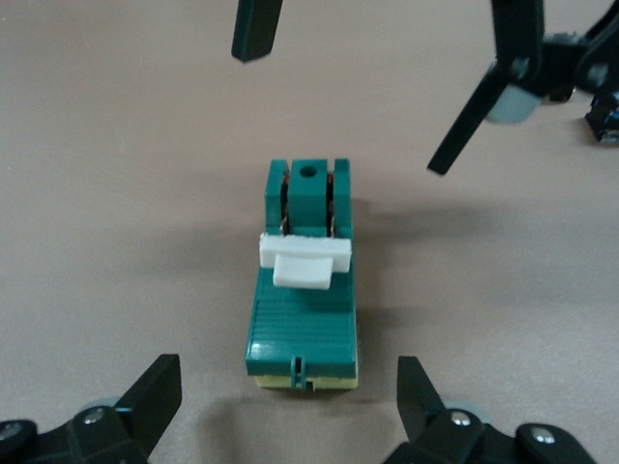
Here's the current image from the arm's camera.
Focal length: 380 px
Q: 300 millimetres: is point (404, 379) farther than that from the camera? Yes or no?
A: no
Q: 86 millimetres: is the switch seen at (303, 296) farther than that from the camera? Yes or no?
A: yes
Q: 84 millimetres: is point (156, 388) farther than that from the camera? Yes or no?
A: yes
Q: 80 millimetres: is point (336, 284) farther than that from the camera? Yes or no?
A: yes
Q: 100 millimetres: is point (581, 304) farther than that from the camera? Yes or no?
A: yes
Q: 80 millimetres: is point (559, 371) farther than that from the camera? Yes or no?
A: yes
